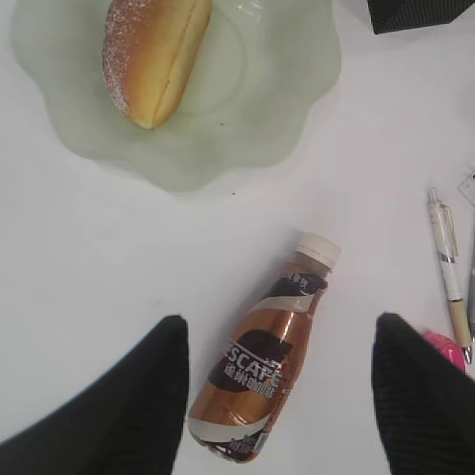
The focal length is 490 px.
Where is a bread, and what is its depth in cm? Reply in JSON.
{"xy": [154, 37], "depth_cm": 32.1}
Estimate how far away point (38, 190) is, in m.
0.362
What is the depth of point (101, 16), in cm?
36.0
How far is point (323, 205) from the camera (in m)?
0.396
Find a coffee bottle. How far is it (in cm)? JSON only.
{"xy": [234, 415], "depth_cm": 32.5}
